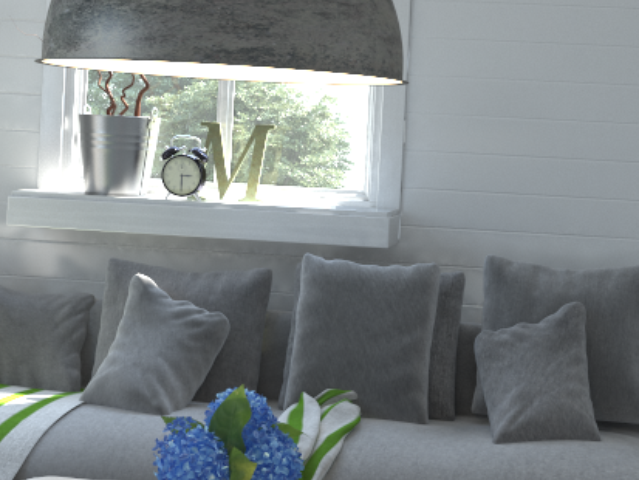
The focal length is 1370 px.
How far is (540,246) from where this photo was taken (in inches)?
209

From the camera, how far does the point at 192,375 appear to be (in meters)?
4.83

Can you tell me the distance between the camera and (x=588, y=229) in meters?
5.26

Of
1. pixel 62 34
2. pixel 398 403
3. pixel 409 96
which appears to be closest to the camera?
pixel 62 34

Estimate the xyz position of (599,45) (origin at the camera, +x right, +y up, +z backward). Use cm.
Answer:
(108, 75, -522)

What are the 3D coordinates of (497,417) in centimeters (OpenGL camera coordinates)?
(59, -59, -454)

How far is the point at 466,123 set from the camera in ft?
17.5

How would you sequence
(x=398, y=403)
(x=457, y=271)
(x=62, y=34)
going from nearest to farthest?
(x=62, y=34)
(x=398, y=403)
(x=457, y=271)

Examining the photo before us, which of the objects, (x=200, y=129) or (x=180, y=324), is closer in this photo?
(x=180, y=324)

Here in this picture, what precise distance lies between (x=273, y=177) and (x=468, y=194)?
0.80 meters

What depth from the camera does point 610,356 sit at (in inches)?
187

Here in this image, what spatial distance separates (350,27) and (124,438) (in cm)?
264

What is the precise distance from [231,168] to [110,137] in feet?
1.72

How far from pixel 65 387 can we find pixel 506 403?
1.62 m

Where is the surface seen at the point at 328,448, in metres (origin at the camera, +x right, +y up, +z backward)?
(0.03, -0.64, -4.28)

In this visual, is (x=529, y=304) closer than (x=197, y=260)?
Yes

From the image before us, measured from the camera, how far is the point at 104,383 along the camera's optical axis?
4.77 meters

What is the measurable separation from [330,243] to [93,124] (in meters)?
1.03

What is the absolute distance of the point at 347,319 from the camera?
482 centimetres

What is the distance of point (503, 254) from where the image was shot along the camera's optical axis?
5334mm

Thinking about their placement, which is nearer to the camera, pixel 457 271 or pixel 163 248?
pixel 457 271

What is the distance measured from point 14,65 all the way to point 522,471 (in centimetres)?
276

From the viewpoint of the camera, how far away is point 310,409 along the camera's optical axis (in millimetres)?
4568
